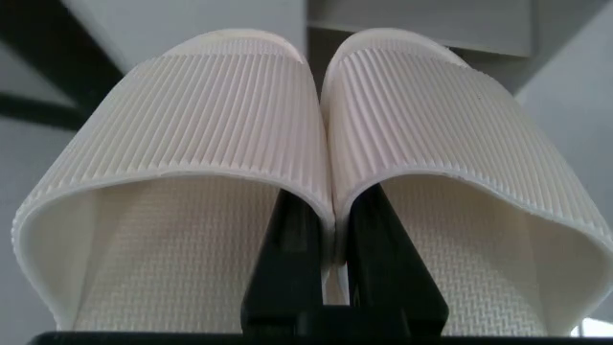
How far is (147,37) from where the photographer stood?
0.321 metres

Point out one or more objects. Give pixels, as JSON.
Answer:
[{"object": "slippers", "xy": [192, 144]}]
